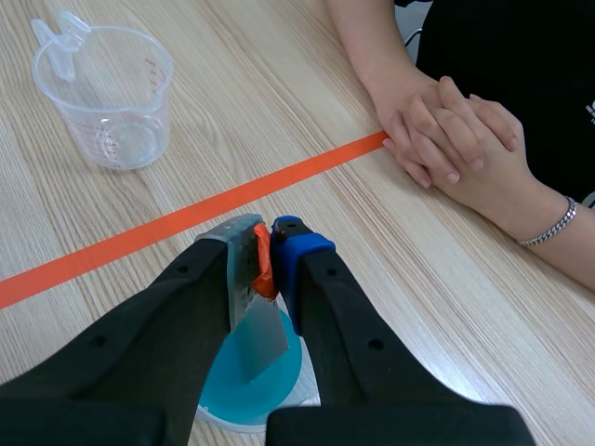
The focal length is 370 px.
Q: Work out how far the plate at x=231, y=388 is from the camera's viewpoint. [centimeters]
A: Approx. 23.7 centimeters
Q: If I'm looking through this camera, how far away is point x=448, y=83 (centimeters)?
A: Approx. 36.8 centimeters
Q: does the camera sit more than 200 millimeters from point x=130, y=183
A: Yes
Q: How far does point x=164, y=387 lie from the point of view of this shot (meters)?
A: Approx. 0.075 meters
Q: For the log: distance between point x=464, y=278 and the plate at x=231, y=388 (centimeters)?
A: Approx. 24.7 centimeters
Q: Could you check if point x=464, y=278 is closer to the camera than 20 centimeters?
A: No
